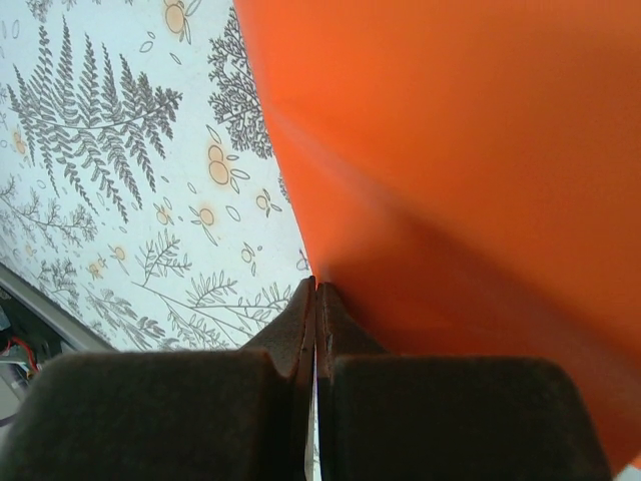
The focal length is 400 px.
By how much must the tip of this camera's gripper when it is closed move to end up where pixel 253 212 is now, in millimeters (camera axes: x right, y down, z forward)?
(-26, -30, 12)

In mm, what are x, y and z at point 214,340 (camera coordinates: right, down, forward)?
(-57, 54, 209)

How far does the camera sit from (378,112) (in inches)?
4.75

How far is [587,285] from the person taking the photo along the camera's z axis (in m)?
0.107

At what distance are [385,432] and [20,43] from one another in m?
0.277

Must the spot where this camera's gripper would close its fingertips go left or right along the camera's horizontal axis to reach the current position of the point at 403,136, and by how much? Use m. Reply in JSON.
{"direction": "right", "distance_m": 0.026}

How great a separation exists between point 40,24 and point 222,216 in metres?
0.142

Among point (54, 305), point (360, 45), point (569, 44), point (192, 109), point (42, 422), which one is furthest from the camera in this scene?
point (54, 305)

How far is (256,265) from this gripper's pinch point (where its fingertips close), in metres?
0.036

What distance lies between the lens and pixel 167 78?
0.162m

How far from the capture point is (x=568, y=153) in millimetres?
99

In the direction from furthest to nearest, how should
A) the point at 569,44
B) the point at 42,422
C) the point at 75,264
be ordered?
the point at 75,264
the point at 569,44
the point at 42,422

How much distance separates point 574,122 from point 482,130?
0.84 inches

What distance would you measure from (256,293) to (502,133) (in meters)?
0.119

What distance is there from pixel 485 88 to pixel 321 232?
0.237ft

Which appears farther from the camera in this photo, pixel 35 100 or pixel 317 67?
pixel 35 100

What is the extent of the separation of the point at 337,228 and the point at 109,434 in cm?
11.6

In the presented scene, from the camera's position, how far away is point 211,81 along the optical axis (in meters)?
0.150

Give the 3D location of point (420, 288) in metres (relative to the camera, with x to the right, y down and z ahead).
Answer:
(0.033, 0.017, 0.134)

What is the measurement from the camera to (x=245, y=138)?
0.493 feet

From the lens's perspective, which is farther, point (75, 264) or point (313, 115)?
point (75, 264)

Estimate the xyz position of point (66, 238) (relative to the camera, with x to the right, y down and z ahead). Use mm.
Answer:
(-175, 0, 267)

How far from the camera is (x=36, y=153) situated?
0.813 ft

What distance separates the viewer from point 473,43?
100 mm

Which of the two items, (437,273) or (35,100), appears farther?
(35,100)

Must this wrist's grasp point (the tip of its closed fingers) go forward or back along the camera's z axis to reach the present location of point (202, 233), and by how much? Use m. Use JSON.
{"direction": "forward", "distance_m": 0.035}

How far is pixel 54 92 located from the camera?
8.33 inches
